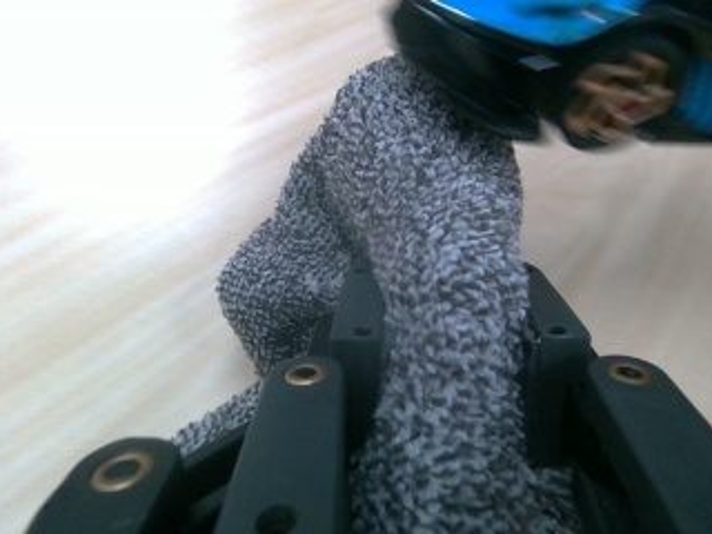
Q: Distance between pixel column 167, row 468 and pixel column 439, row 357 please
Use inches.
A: 1.4 in
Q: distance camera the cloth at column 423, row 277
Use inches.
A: 3.0 in
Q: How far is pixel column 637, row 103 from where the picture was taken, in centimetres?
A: 8.1 cm
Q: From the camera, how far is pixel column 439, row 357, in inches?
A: 2.6 in
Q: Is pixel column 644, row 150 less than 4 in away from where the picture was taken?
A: No
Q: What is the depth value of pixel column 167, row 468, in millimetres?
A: 59 mm
